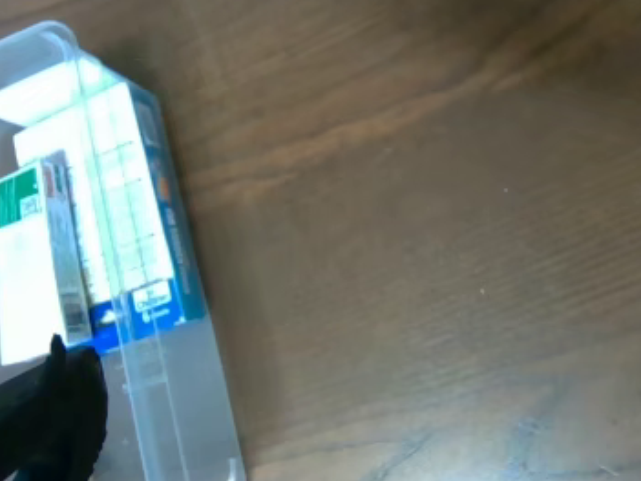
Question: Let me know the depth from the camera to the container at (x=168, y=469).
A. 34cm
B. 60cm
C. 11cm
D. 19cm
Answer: A. 34cm

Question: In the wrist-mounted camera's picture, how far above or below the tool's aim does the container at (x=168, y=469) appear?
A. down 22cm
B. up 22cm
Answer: A. down 22cm

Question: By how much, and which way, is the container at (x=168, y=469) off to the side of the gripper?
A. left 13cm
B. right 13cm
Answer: A. left 13cm

